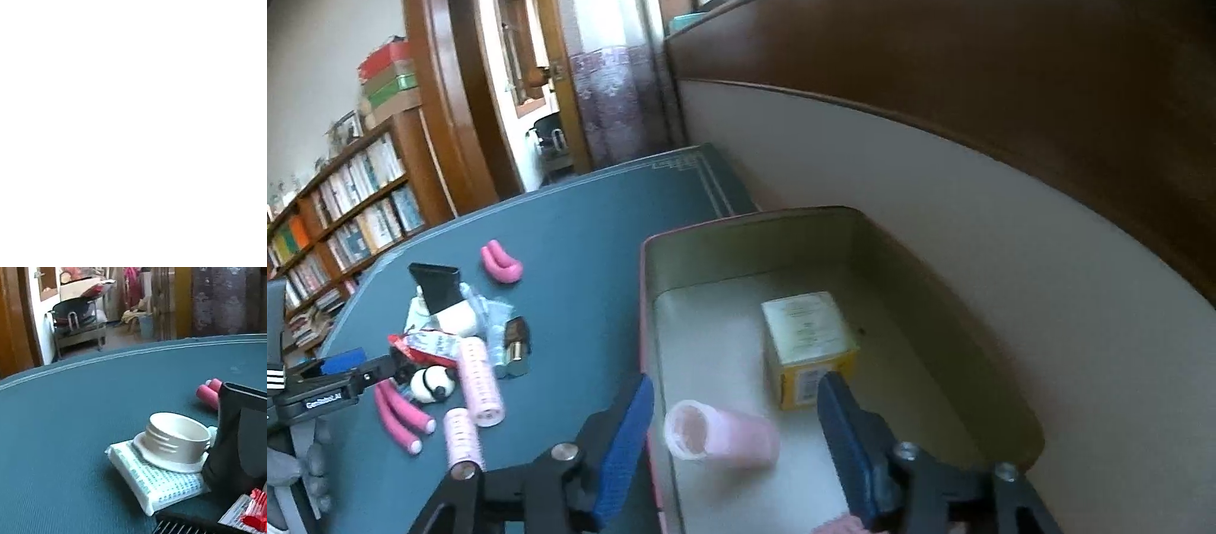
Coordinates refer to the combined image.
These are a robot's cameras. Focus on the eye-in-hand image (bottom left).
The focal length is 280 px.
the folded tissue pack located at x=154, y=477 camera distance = 185 mm
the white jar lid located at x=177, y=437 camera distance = 192 mm
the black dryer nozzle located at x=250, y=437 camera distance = 155 mm
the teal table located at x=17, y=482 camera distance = 256 mm
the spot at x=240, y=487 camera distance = 164 mm
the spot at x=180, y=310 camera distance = 662 mm
